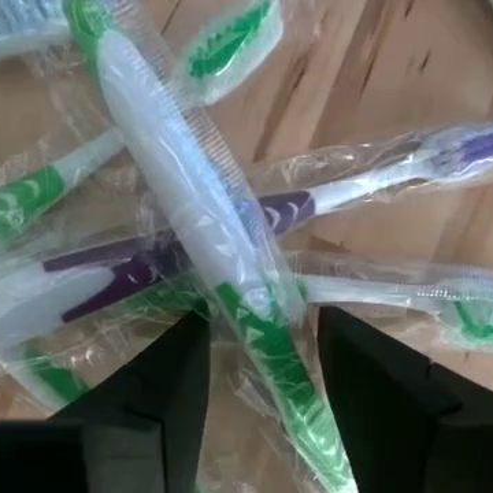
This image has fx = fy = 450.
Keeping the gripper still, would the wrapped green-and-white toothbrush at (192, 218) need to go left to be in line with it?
no
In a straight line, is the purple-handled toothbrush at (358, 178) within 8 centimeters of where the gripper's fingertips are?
yes
